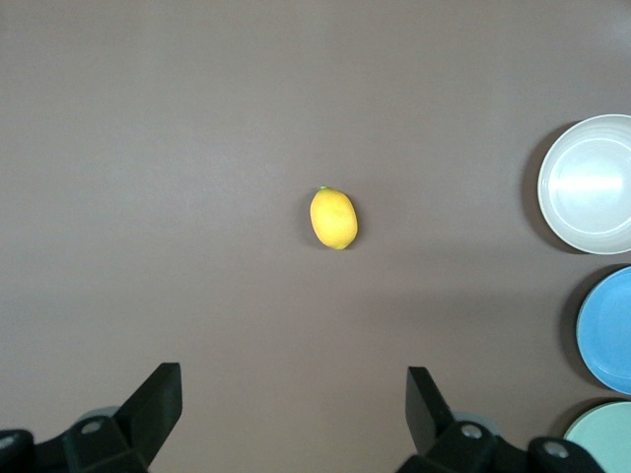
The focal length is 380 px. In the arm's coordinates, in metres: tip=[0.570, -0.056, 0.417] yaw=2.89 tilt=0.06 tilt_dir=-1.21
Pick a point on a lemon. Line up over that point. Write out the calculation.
Lemon: pixel (333, 219)
Going straight down, the gripper lands at: (321, 269)
Gap right in the image ≈ 0.020 m
Gap up in the image ≈ 0.075 m
Image right, in the arm's axes = (cos(yaw), sin(yaw)) = (cos(2.89), sin(2.89)) = (-0.969, 0.249)
Image up, in the arm's axes = (-sin(yaw), cos(yaw)) = (-0.249, -0.969)
Move = gap right * image right + gap up * image up = 0.020 * (-0.969, 0.249) + 0.075 * (-0.249, -0.969) = (-0.038, -0.068) m
Goal = tip + move = (0.570, -0.056) + (-0.038, -0.068) = (0.532, -0.124) m
Length of the move = sqrt((-0.038)^2 + (-0.068)^2) = 0.078 m
Lined up before the move (within 0.02 m)? 0.078 >= 0.02, so no
